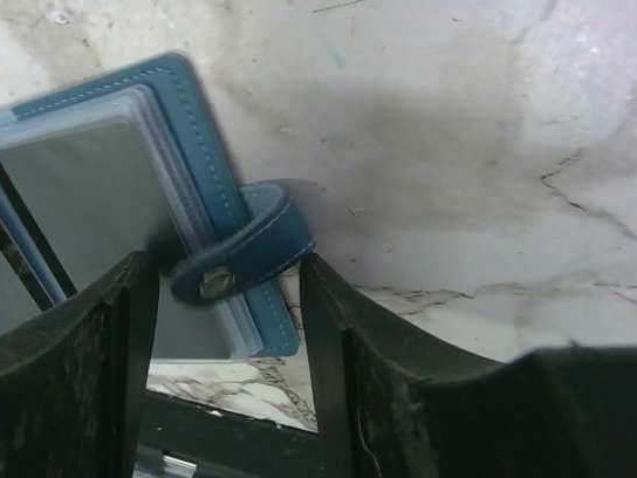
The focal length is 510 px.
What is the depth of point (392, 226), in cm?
13.6
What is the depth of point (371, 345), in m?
0.080
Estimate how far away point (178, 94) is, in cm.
13.1
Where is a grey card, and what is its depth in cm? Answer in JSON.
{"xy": [79, 179], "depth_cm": 15.0}
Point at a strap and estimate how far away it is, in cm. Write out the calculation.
Pixel: (254, 255)
Endpoints: (171, 288), (297, 206)
Apparent size = √((297 − 171)² + (288 − 206)²) = 150 px
True size ≈ 4.2 cm
Distance = focal length × true size ÷ apparent size = 510 × 4.2 ÷ 150 = 14.3 cm
